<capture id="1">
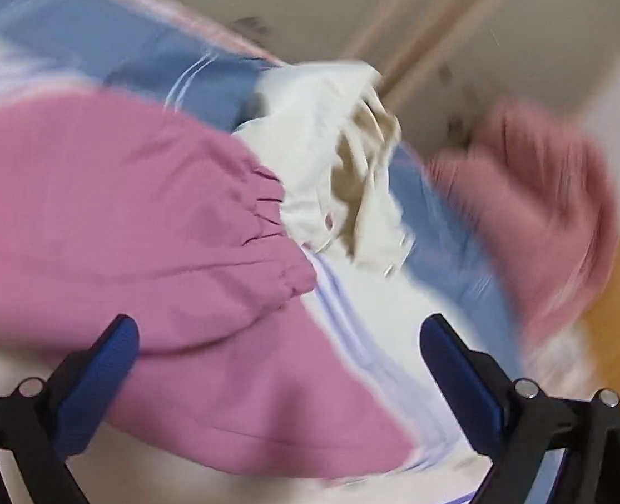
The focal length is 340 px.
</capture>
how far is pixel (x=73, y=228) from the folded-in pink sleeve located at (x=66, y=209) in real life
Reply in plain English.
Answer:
Around 0.012 m, point to point.
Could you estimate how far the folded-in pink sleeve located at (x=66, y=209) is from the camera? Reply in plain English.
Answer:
Looks like 0.143 m.
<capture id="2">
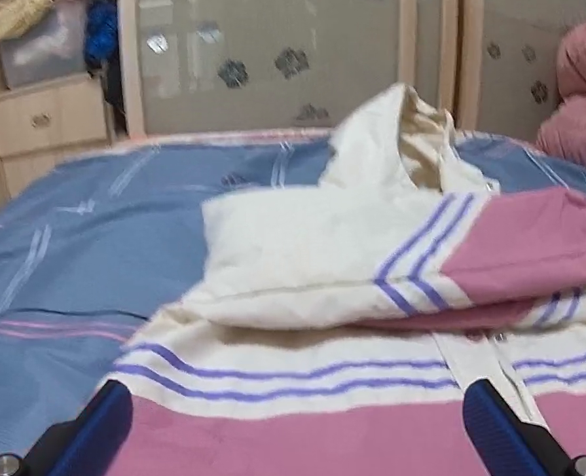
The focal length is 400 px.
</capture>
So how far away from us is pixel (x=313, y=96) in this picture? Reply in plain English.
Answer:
Looks like 1.099 m.
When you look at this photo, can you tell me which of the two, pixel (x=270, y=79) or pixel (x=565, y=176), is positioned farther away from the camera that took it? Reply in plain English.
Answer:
Pixel (x=270, y=79) is more distant.
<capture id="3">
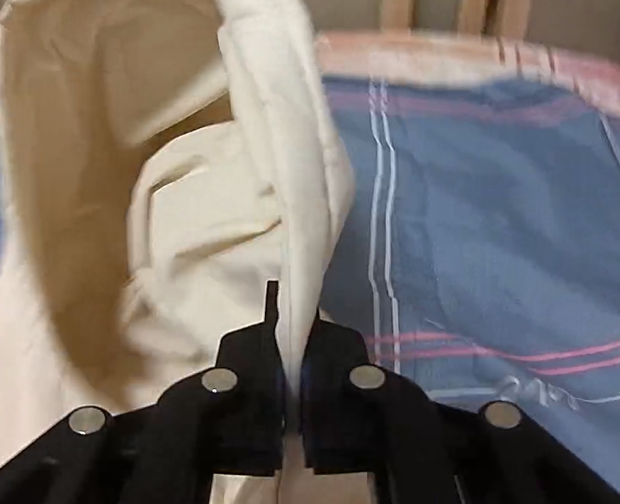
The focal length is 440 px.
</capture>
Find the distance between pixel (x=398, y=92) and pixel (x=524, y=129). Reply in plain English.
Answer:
Looks like 0.164 m.
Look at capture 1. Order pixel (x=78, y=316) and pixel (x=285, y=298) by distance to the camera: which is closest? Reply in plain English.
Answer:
Going with pixel (x=78, y=316).
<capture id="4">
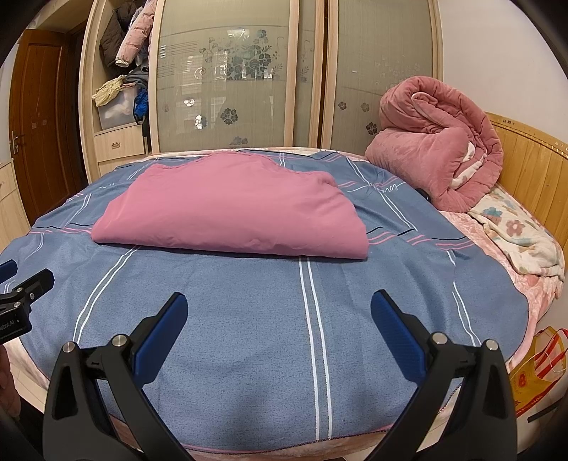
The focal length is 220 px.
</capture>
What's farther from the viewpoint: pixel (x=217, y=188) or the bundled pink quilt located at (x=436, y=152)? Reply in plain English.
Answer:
The bundled pink quilt located at (x=436, y=152) is further.
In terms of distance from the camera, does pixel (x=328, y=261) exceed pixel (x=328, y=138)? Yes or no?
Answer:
No.
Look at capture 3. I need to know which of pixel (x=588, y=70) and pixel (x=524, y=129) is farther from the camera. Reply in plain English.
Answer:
Pixel (x=588, y=70) is further away.
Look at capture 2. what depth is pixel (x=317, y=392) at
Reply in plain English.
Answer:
0.239 m, roughly.
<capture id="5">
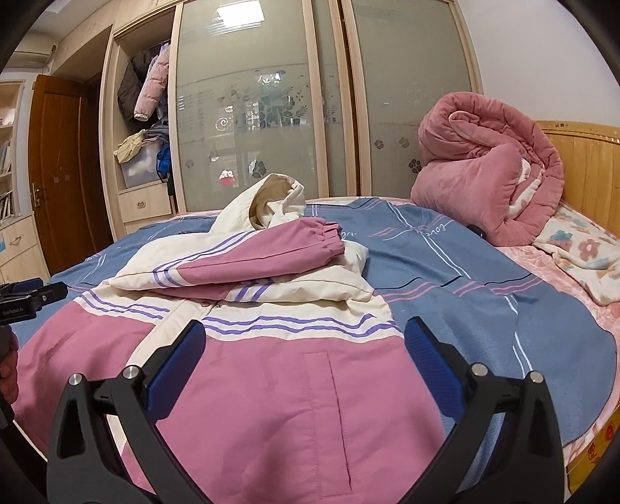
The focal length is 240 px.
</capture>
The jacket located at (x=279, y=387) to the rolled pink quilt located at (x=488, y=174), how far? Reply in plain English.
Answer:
It comes to 0.752 m.
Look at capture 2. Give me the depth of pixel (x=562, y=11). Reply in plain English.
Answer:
About 0.984 m.
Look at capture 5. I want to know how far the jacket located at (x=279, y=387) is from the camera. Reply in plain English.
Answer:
I'd estimate 0.179 m.
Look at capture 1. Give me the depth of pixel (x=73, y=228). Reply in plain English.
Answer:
I'd say 0.142 m.
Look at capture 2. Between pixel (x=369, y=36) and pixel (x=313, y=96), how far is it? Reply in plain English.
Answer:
~0.242 m
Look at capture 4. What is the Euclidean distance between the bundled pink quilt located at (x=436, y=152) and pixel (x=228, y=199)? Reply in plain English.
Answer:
They're about 0.719 m apart.
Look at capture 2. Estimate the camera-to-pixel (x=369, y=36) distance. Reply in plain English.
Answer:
The camera is 1.028 m from pixel (x=369, y=36).
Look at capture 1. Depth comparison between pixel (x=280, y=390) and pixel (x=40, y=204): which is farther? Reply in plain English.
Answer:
pixel (x=280, y=390)
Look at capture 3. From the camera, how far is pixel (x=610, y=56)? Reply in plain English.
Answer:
It's 0.675 m away.
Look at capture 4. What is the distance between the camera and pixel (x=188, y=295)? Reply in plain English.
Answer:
It's 0.268 m away.
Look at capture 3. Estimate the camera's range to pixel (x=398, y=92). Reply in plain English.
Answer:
Approximately 0.507 m.
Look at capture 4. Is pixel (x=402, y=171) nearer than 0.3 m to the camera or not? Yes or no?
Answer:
No.
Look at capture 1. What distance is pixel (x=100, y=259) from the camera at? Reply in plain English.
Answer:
About 0.144 m from the camera.
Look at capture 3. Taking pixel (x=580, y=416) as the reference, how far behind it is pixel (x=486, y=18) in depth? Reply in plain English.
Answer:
Looks like 0.418 m.
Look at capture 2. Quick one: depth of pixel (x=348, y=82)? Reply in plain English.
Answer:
Around 1.086 m.
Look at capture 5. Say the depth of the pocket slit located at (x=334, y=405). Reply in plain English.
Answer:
Estimated at 0.162 m.
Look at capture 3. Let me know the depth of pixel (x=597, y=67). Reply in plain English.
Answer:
0.576 m from the camera.
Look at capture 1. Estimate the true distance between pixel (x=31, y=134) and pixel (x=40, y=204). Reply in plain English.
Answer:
They're about 0.053 m apart.
